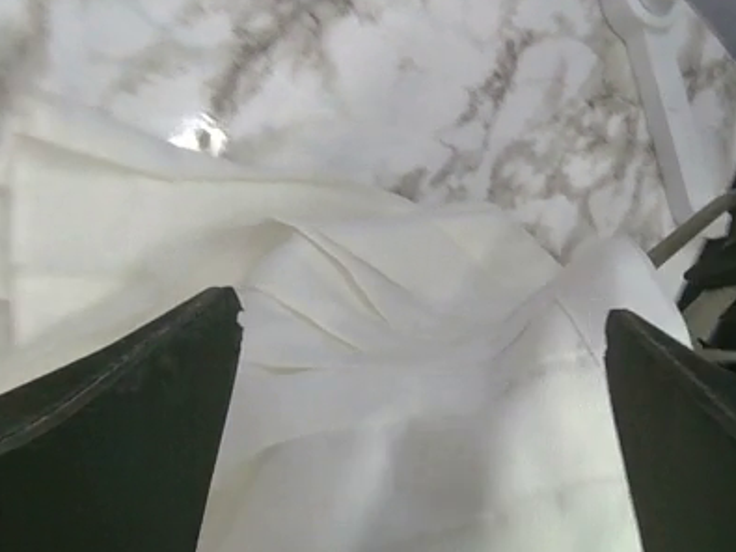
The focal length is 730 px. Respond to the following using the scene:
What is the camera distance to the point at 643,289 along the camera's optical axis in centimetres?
21.2

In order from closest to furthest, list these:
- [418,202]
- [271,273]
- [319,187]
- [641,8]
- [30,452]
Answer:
[30,452] → [271,273] → [319,187] → [418,202] → [641,8]

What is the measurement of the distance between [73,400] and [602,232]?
0.44 metres

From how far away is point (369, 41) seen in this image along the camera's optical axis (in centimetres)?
44.2

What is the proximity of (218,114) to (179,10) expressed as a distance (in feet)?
0.20

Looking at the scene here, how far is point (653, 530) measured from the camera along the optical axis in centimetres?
11.1

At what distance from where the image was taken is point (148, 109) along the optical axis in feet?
1.26

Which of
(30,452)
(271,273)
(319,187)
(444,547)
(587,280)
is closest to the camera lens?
(30,452)

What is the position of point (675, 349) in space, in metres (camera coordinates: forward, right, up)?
(0.109, 0.047, -0.011)

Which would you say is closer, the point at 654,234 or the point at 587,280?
the point at 587,280

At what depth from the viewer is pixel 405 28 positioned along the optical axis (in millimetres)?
454

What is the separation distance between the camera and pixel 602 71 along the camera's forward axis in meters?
0.52

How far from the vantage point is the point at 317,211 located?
40.3 cm

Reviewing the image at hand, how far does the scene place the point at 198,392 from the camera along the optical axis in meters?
0.13

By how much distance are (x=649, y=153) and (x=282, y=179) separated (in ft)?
0.94

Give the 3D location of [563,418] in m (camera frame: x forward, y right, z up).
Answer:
(0.192, 0.052, -0.038)

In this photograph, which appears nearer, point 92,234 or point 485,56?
point 92,234

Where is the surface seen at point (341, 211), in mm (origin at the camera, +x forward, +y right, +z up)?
(408, -14, 36)

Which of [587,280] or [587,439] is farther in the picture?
[587,280]

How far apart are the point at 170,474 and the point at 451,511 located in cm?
8.4

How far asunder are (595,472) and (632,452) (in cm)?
6.7

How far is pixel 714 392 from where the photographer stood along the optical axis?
0.300 ft
